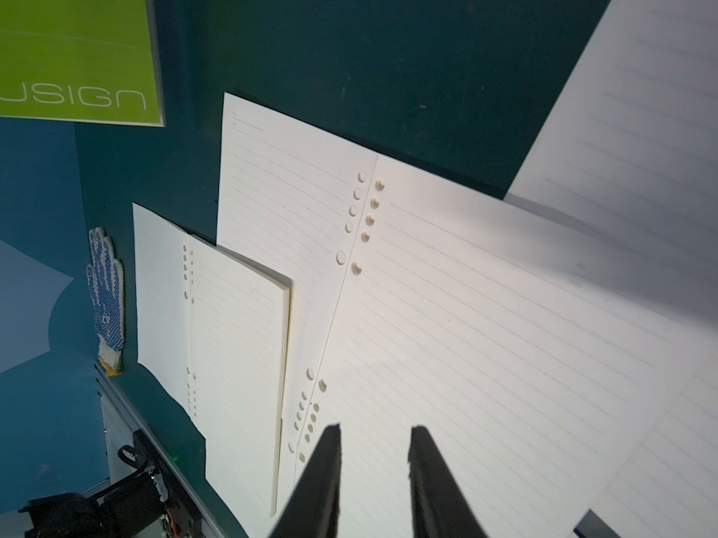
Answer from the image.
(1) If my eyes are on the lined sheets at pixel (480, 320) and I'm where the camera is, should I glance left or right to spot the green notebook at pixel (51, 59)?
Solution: left
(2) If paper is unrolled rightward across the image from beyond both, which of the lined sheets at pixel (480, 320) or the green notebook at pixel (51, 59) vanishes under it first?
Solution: the green notebook
